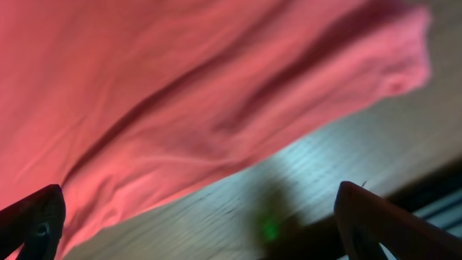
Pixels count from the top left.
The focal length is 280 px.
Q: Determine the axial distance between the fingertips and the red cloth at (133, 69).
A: Looks like 14.0 cm.
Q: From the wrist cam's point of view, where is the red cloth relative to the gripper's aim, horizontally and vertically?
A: Just 5.2 cm to the left and 0.6 cm up.
